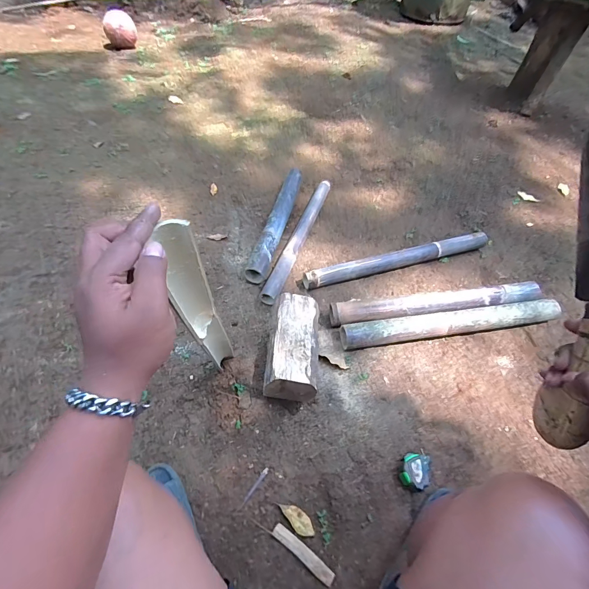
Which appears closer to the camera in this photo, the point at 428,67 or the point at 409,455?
the point at 409,455

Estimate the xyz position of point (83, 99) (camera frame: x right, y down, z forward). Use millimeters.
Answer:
(-1089, -1011, 1735)

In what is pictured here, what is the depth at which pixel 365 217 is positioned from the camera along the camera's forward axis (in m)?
1.361

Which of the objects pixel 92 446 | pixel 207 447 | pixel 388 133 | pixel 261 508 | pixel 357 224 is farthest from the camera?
pixel 388 133

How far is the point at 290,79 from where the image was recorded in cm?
204.9

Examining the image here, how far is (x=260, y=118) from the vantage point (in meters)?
1.762

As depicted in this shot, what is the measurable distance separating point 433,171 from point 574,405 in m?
1.413

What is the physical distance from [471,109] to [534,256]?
117.1 centimetres

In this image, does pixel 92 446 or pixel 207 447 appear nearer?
pixel 92 446

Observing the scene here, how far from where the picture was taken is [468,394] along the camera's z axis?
3.113 feet

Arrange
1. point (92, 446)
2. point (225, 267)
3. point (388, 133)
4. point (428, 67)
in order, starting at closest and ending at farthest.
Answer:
point (92, 446) → point (225, 267) → point (388, 133) → point (428, 67)

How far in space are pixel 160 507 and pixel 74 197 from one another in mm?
1337

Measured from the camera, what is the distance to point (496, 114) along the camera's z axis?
76.96 inches

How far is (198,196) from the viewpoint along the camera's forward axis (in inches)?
53.81

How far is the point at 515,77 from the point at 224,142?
71.91 inches

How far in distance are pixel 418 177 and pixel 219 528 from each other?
1.493 m

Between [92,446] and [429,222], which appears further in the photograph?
[429,222]

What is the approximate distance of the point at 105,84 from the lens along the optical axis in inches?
72.02

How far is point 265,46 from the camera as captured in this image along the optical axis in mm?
2259

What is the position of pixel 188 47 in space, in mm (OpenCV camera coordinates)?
(-708, -1642, 2235)

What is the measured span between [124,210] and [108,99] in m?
0.907

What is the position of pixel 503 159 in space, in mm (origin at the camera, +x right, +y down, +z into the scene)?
(1033, -670, 1659)

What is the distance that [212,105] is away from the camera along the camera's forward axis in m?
1.832
